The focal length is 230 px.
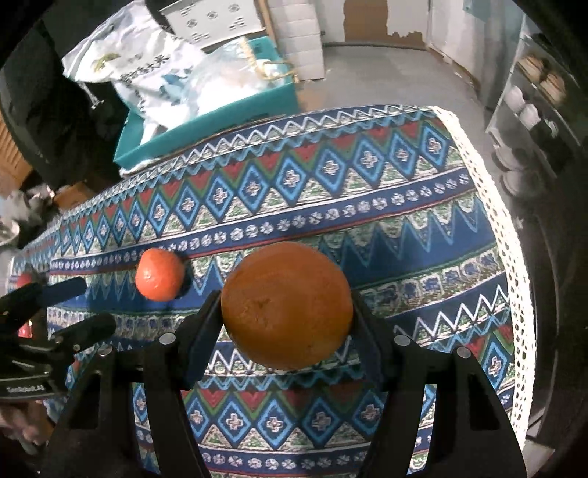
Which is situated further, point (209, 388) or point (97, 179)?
point (97, 179)

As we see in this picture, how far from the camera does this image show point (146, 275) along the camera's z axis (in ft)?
0.533

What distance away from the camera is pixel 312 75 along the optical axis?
816mm

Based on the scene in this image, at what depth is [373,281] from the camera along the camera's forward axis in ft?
0.531

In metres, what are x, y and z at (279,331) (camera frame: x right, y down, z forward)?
(-0.002, 0.036, 0.082)

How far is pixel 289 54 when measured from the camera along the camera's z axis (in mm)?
711

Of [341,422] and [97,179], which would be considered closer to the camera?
[341,422]

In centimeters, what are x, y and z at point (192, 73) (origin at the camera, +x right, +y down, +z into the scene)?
(-16.0, -28.4, 29.3)

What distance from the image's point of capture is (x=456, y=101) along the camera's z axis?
0.680 metres

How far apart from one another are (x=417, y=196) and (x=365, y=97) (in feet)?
2.713

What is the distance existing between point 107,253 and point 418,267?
0.338 meters

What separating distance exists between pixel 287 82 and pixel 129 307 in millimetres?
369

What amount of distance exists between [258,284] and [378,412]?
14.1 cm

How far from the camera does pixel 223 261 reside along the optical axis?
19.6cm

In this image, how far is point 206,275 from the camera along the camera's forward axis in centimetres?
19.5

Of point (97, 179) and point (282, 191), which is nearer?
point (282, 191)

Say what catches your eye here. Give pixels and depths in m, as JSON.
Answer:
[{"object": "big orange", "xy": [287, 305], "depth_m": 0.083}]

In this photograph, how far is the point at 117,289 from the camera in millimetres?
207
